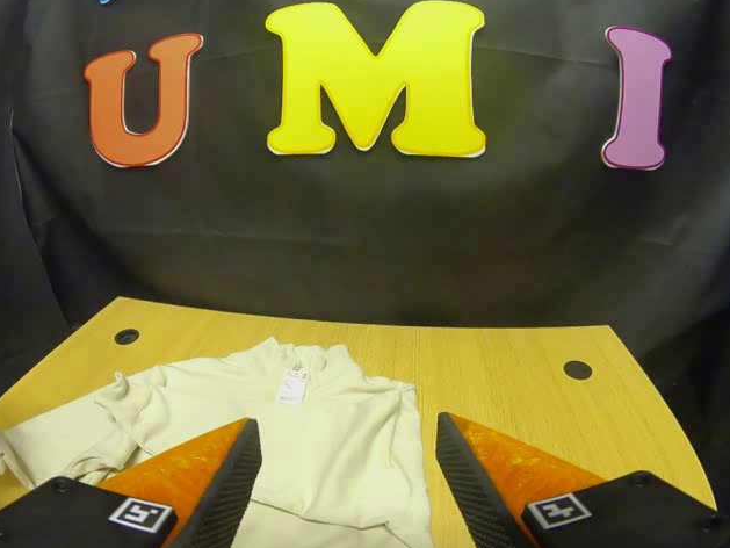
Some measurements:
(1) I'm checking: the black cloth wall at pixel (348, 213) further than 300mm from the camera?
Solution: Yes
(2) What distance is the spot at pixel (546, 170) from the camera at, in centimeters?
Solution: 55.2cm
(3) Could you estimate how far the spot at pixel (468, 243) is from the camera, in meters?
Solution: 0.632m
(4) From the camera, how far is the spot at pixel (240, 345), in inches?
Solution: 25.1in
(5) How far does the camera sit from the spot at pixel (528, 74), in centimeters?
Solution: 48.0cm
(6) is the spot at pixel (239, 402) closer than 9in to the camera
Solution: No
